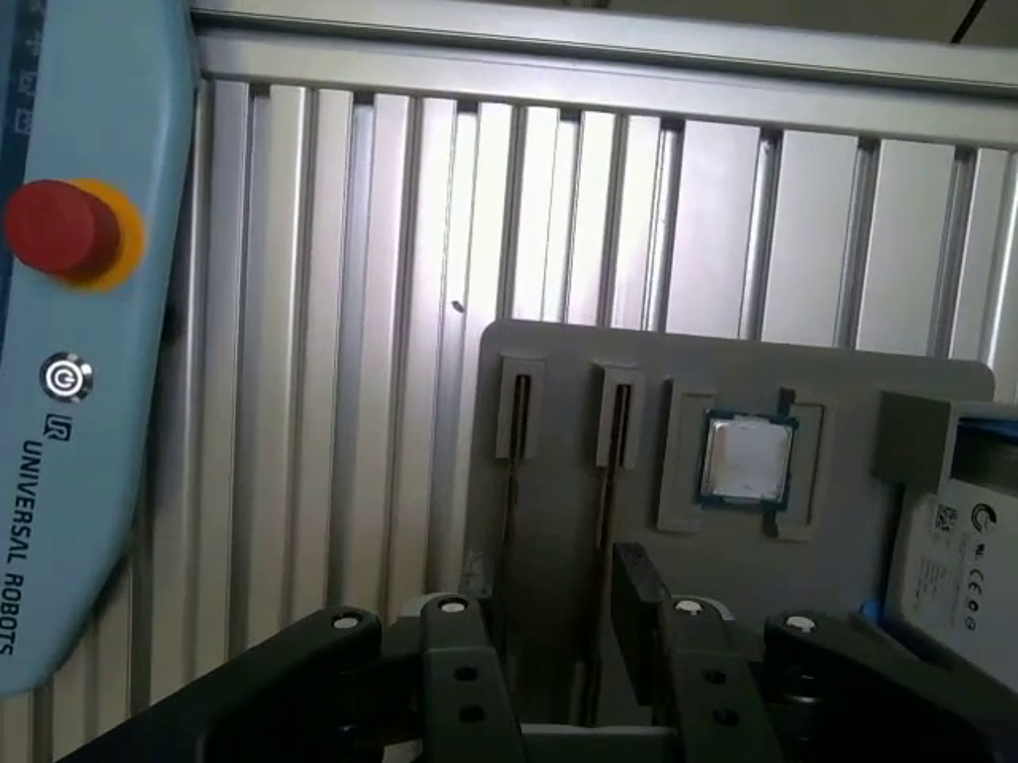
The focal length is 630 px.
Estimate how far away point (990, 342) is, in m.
0.25
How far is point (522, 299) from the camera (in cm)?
24.6
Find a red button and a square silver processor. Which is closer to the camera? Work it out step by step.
Red button: at (61, 231), depth ~ 19.1 cm
Square silver processor: at (748, 453), depth ~ 23.6 cm
Comparison: 19.1 < 23.6
Closer: red button
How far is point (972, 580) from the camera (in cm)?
20.9
